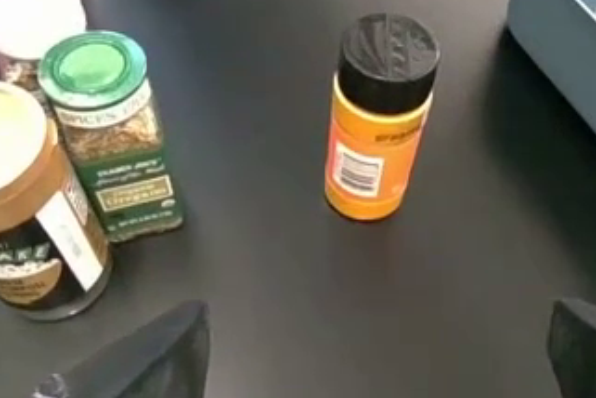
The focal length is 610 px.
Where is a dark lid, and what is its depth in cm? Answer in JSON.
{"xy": [388, 62], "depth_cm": 26.1}
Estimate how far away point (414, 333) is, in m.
0.32
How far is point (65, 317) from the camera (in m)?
0.30
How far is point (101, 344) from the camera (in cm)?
30.0
